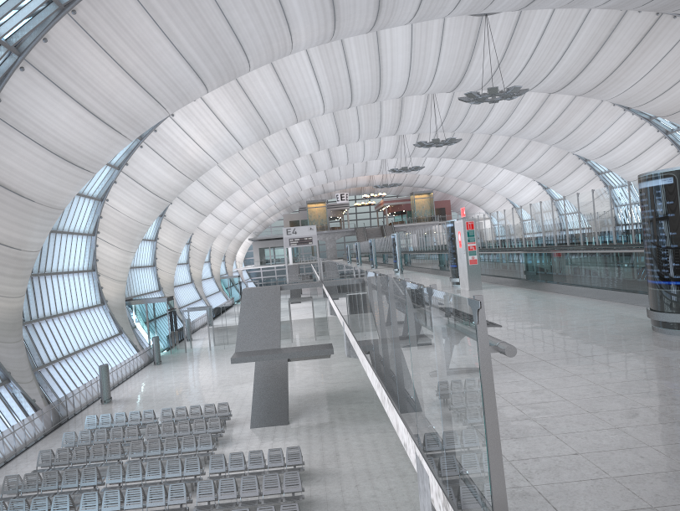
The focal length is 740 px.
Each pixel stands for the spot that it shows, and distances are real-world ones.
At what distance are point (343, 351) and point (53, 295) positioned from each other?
17.5 metres

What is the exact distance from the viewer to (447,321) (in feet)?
10.8

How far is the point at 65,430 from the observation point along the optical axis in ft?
99.7

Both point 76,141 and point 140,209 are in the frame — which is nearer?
point 76,141

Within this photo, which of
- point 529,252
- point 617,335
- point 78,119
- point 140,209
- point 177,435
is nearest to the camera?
point 617,335

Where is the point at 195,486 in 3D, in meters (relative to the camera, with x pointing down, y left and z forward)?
(6.53, 4.10, 21.17)

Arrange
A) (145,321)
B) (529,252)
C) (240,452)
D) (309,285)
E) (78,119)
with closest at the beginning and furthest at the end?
(529,252) < (240,452) < (78,119) < (309,285) < (145,321)

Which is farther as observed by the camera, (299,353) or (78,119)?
(78,119)

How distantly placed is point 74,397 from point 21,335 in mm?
3810

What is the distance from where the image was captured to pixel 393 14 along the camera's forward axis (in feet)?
106

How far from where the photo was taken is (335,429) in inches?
1041

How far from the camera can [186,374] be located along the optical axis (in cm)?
4267

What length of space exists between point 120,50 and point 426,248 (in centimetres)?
2096

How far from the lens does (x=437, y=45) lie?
1775 inches

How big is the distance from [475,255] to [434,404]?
1531cm

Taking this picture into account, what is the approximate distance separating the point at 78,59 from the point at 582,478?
26.4 meters

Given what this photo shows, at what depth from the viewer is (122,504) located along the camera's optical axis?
744 inches

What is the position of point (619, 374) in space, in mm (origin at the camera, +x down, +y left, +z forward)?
(1034, -2425, 6460)

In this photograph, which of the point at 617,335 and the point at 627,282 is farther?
the point at 627,282

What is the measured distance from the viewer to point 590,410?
527cm

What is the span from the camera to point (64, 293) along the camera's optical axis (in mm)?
40949

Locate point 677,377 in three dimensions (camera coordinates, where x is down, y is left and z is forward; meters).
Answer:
(1.00, -2.79, 6.14)

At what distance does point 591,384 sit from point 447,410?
10.0 ft
